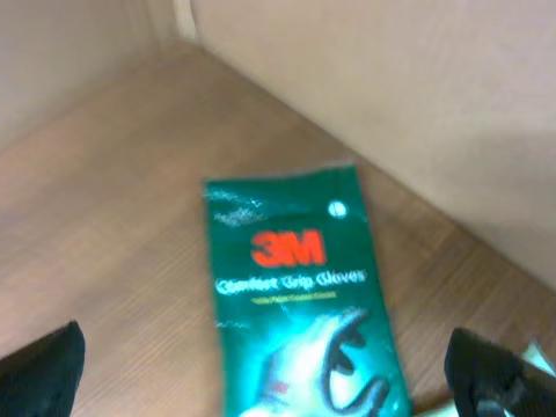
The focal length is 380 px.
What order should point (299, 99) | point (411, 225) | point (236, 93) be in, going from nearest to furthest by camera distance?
point (411, 225) → point (299, 99) → point (236, 93)

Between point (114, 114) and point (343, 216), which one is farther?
point (114, 114)

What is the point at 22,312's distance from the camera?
29.8 cm

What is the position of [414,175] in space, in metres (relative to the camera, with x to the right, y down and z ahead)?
(0.125, -0.030, 0.349)

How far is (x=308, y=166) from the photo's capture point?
378 millimetres

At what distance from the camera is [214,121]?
1.334 ft

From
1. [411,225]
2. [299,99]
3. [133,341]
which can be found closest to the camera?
[133,341]

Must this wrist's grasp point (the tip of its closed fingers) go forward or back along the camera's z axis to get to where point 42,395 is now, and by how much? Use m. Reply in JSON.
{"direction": "back", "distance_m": 0.018}

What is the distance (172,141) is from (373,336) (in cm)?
26.9

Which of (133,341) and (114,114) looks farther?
(114,114)

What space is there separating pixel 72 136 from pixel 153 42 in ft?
0.499

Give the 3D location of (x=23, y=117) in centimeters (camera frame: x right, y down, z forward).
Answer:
(-26.7, -9.6, 38.2)

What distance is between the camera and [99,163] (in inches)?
14.72

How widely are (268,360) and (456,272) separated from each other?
176mm

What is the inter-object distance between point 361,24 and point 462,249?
0.208m

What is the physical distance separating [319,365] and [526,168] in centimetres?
20.4

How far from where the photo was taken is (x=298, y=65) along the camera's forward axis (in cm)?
36.6

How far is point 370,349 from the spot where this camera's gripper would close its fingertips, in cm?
22.1

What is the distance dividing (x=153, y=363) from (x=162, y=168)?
18.3 cm

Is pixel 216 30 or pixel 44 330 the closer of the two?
pixel 44 330

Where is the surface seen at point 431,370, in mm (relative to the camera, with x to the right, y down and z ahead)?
(115, 122, 285)

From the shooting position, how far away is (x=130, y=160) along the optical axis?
37.7 centimetres

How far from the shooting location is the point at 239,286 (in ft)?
1.022

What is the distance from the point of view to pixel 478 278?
0.323 meters

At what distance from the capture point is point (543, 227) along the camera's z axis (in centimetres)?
28.7

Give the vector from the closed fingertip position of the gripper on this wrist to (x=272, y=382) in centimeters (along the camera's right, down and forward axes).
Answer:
(0.0, 9.3, 18.0)

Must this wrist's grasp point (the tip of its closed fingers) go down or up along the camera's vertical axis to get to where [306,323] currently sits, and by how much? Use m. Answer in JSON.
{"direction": "down", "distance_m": 0.056}
